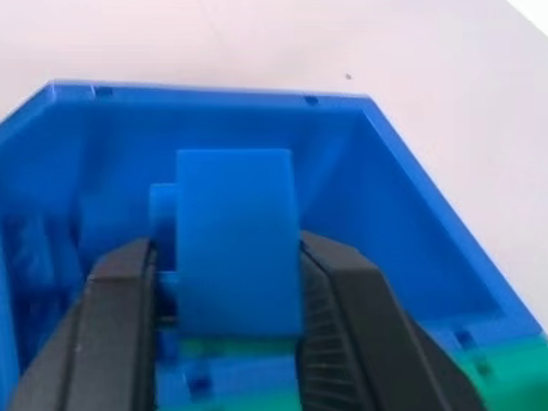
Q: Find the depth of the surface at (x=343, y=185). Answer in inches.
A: 10.2 in
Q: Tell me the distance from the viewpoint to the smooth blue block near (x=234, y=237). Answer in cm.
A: 8.8 cm
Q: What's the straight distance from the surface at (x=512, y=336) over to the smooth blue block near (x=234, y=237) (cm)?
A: 13.7 cm
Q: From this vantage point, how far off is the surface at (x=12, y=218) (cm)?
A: 20.0 cm
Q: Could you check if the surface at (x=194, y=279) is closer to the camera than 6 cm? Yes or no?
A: No
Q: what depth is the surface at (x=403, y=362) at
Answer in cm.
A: 6.6 cm
